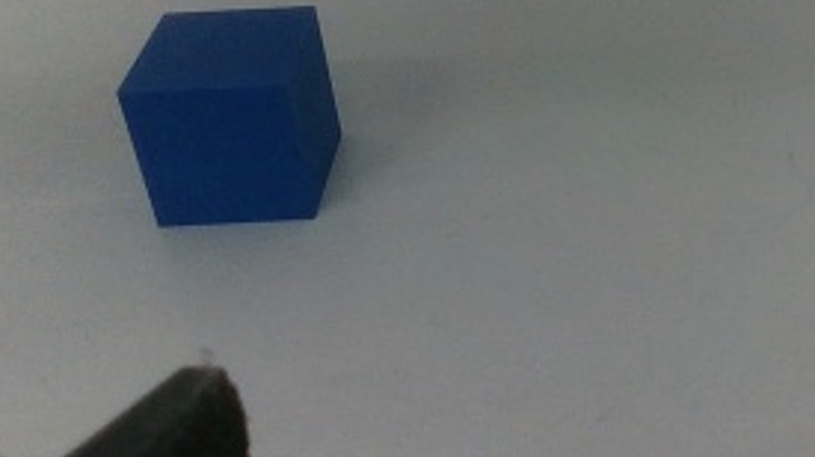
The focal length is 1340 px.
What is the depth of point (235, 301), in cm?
39.3
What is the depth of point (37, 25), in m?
0.560
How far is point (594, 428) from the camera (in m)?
0.339
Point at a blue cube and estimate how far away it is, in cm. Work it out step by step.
Location: (223, 96)
Edges: (130, 122), (337, 110)
Span in the image = √((337 - 130)² + (122 - 110)²) = 207 px
True span ≈ 6.7 cm
Distance = focal length × true span / span in the image = 1340 × 6.7 / 207 = 43.4 cm
